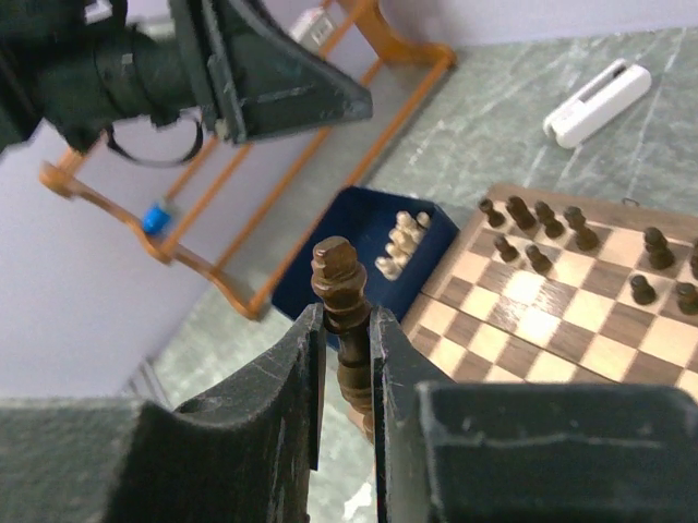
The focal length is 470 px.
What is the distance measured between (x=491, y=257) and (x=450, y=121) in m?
0.273

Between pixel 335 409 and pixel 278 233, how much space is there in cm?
34.4

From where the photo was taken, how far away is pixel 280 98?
28.4cm

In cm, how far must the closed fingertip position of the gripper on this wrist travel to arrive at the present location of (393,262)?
39.5

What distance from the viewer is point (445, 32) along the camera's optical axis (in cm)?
73.1

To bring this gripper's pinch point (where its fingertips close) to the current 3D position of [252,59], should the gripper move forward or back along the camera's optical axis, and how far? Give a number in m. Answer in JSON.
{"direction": "forward", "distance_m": 0.124}

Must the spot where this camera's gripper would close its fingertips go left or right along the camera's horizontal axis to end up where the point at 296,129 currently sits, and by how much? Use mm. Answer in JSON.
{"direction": "left", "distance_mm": 33}

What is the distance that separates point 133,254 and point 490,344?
60.1 centimetres

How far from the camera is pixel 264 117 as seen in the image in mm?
288

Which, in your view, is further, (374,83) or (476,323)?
(374,83)

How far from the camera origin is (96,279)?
75.6 centimetres

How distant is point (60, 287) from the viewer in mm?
732

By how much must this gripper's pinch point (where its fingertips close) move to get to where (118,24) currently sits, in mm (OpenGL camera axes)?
(-139, 160, -137)

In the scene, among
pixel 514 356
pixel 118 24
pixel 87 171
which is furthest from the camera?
pixel 87 171

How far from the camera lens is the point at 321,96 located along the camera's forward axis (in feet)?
0.930

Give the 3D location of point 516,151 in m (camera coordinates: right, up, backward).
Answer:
(0.193, 0.126, -0.535)

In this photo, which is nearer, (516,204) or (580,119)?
(516,204)

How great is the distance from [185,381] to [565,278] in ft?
1.884

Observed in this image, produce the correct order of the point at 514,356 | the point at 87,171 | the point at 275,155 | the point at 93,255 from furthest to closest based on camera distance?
the point at 275,155, the point at 93,255, the point at 87,171, the point at 514,356

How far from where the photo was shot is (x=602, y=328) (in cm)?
34.8

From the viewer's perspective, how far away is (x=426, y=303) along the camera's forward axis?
18.55 inches

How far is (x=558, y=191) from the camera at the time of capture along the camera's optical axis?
470mm

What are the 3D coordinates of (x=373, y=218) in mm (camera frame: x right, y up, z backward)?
(34, 58, -634)

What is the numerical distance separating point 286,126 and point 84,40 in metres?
0.129

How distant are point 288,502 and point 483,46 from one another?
29.33 inches

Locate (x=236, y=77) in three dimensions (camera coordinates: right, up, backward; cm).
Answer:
(-6.5, 10.6, -27.5)

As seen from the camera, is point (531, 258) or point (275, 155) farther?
point (275, 155)
